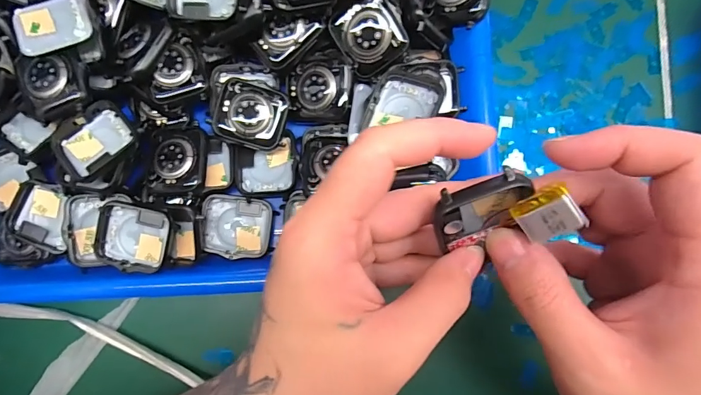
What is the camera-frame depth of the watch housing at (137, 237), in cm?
23.7
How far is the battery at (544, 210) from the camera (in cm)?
14.5
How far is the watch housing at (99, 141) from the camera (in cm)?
22.9
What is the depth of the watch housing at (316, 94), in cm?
23.8
